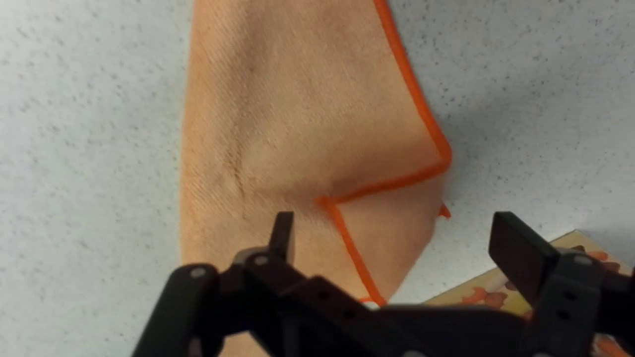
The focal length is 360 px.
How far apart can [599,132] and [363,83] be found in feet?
0.596

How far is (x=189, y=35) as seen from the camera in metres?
0.171

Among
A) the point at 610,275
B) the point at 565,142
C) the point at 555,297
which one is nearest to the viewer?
the point at 555,297

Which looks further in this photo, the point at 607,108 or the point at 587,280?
the point at 607,108

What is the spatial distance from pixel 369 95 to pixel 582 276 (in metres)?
0.130

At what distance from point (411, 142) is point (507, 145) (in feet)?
0.240

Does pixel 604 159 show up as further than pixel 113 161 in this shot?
Yes

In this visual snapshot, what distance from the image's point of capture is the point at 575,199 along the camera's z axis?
281mm

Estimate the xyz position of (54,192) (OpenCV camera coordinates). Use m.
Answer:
(-0.140, 0.007, 0.192)

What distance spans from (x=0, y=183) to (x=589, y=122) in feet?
1.159

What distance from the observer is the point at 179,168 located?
7.79 inches

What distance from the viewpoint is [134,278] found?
228mm

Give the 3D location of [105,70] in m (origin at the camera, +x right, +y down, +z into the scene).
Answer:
(-0.100, -0.051, 0.170)

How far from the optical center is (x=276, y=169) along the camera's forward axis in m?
0.206

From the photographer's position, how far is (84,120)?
179 millimetres

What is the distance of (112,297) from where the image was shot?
231 millimetres

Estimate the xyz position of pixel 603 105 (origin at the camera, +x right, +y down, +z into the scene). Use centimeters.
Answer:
(19.0, -4.9, 24.3)

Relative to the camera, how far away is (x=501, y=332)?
0.286ft

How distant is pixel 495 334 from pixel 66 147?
201mm

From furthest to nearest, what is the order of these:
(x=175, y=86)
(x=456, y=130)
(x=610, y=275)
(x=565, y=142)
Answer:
1. (x=565, y=142)
2. (x=456, y=130)
3. (x=175, y=86)
4. (x=610, y=275)

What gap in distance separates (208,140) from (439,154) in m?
0.141

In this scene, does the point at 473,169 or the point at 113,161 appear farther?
the point at 473,169

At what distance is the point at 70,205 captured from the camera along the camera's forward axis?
0.197 m
